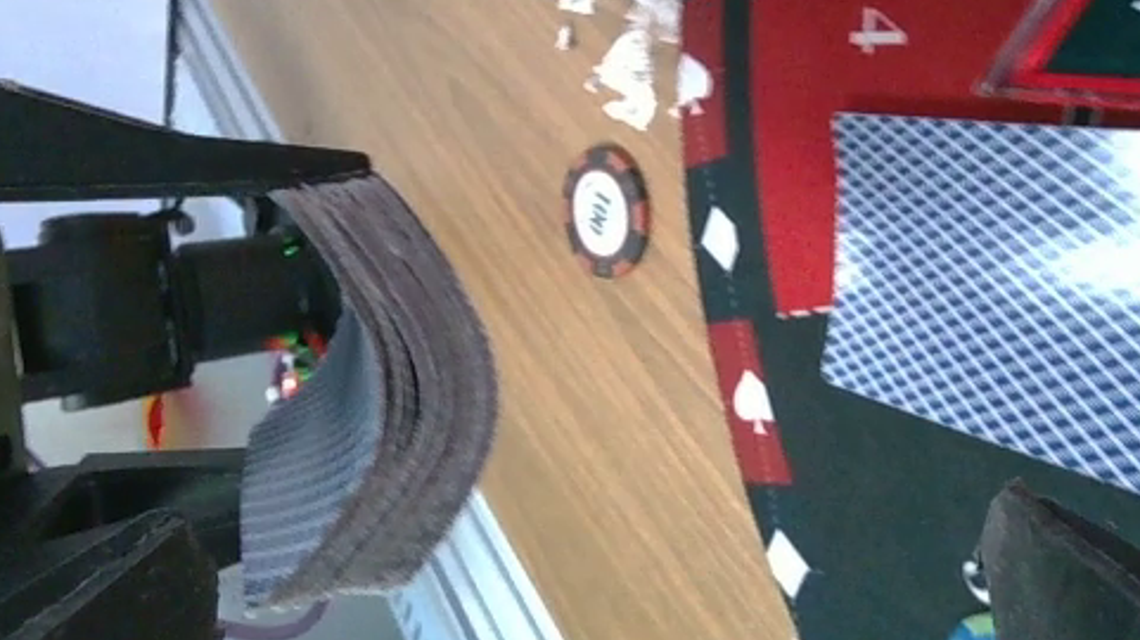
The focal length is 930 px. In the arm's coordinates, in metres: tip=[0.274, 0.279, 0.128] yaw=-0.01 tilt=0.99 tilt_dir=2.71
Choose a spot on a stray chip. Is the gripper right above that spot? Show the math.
Stray chip: at (605, 193)
Where the gripper would land: (1117, 376)
Offset right in the image ≈ -0.151 m
Offset up in the image ≈ 0.024 m
Image right, in the arm's axes = (cos(yaw), sin(yaw)) = (cos(-0.01), sin(-0.01)) = (1.000, -0.010)
Image up, in the arm's axes = (-sin(yaw), cos(yaw)) = (0.010, 1.000)
Move = offset right * image right + offset up * image up = -0.151 * (1.000, -0.010) + 0.024 * (0.010, 1.000) = (-0.151, 0.026) m
Goal = tip + move = (0.274, 0.279) + (-0.151, 0.026) = (0.123, 0.305) m
Length of the move = sqrt((-0.151)^2 + 0.026^2) = 0.153 m
Lined up (within 0.02 m)? 0.153 >= 0.02, so no
